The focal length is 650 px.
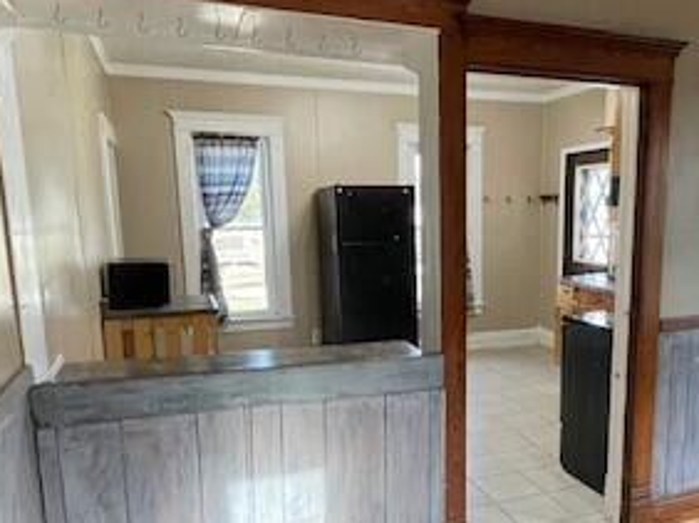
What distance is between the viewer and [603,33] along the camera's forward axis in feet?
7.99

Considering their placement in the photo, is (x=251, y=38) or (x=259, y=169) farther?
(x=259, y=169)

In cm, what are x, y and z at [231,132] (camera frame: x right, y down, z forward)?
(-90, -102, 583)

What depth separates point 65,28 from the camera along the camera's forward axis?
2.29 meters

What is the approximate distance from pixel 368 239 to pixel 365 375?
3059mm

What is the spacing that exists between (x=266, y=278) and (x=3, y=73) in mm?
4007

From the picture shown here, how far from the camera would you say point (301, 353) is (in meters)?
2.40

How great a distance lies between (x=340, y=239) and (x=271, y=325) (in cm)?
122

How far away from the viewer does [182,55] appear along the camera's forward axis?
524 cm

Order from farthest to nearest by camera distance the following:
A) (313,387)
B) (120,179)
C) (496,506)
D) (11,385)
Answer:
(120,179)
(496,506)
(313,387)
(11,385)

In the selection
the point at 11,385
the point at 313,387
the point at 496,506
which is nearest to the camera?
the point at 11,385

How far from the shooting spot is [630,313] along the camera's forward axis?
2636 mm

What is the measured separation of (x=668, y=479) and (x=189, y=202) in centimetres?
434

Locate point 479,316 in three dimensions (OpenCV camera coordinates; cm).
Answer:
(138, 59, 659)

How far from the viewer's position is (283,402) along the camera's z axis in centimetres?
225

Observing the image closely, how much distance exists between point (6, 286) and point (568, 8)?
2.08 meters

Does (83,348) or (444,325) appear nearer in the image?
(444,325)

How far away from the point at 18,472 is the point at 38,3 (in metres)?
1.33

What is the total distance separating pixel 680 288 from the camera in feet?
8.73

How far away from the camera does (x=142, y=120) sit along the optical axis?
5.68 m

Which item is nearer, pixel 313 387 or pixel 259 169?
pixel 313 387

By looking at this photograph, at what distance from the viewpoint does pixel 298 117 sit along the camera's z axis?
5.97 m

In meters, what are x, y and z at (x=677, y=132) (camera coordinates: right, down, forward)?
(1.38, -0.53, 2.60)
